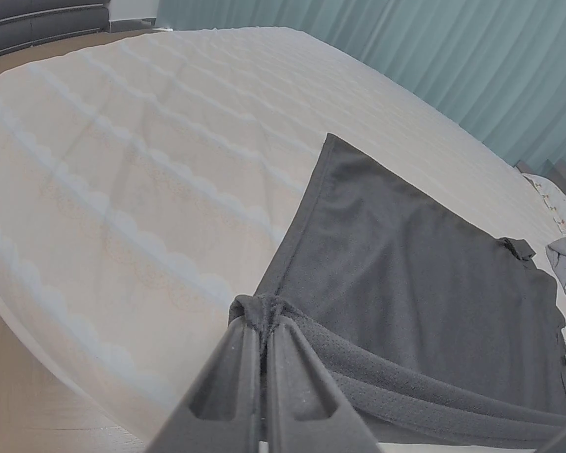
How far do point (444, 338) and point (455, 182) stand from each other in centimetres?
42.9

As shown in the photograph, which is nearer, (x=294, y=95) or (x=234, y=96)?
(x=234, y=96)

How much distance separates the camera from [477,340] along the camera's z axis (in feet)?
0.788

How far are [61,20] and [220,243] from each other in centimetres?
193.0

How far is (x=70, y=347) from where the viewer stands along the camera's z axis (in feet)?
0.416

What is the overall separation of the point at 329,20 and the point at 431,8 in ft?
2.053

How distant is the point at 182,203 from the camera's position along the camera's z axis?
20.7cm

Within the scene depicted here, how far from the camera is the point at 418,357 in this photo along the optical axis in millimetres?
196

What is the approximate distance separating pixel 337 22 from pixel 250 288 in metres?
1.718

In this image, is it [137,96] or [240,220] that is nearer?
[240,220]

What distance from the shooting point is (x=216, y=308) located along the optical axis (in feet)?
0.560

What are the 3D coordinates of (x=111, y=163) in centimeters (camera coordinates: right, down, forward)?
(-15.5, -5.3, 19.6)

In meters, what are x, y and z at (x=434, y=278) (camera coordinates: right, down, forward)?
(0.171, 0.062, 0.269)

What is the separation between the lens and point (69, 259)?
143 mm

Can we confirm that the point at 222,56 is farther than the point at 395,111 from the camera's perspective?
No

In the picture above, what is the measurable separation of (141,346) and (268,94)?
41.7cm

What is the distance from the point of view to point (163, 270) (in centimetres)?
17.0

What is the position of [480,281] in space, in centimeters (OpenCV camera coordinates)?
(27.0, 8.2, 30.6)

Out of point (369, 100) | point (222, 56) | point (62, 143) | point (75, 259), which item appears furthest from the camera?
point (369, 100)

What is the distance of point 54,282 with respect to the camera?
0.437 ft

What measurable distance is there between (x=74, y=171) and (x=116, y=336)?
0.144m

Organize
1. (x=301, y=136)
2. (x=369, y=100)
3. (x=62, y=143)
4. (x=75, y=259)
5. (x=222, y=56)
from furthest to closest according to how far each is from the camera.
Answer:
(x=369, y=100) → (x=222, y=56) → (x=301, y=136) → (x=62, y=143) → (x=75, y=259)

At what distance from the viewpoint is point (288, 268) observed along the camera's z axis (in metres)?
0.210
